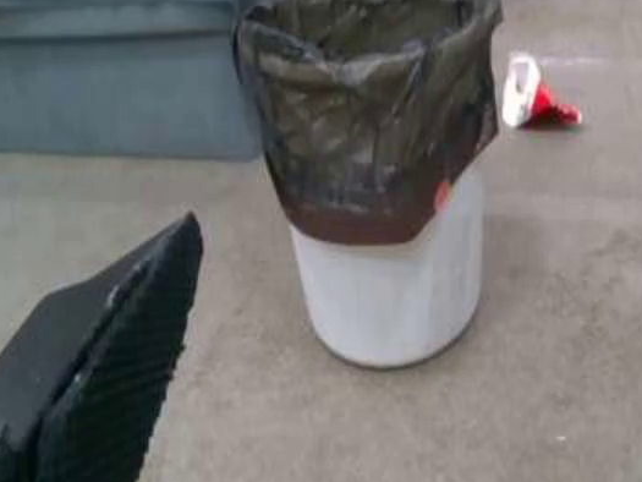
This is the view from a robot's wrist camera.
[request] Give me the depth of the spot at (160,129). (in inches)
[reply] Roughly 42.1in.
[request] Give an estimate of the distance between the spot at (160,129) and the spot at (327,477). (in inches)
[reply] About 26.1in apart.
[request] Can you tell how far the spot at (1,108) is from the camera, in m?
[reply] 1.188m, roughly.
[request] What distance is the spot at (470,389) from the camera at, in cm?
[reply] Depth: 58.5cm.
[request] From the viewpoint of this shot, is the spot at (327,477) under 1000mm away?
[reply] Yep.
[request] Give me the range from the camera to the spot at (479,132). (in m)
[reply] Looks like 0.551m.
